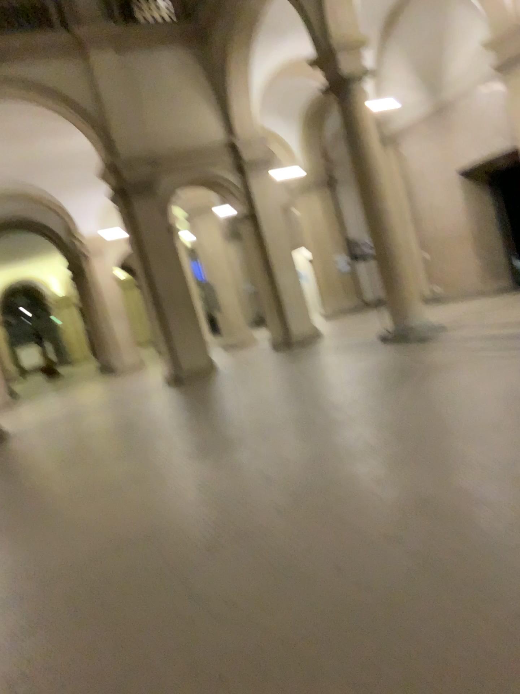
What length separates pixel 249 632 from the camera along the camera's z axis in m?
2.29

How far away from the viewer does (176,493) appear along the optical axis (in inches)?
161

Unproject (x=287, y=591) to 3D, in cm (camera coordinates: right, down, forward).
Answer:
(12, 109, 250)

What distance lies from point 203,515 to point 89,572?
0.73 metres

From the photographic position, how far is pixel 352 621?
7.18ft

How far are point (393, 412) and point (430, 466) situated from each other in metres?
1.22

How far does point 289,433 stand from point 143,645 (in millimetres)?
2561

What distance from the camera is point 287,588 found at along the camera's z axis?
8.28ft

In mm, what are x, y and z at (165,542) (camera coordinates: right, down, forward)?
(-544, 1179, 3363)

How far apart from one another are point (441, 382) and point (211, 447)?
2.06 meters

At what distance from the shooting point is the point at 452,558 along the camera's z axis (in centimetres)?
240

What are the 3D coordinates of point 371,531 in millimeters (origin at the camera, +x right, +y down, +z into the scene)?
(549, 936, 2820)

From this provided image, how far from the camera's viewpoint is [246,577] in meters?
2.71

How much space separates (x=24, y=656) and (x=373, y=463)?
7.14 feet

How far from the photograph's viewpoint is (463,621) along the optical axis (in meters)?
2.01

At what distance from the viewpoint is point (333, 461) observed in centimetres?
393

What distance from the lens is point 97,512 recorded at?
4.15m
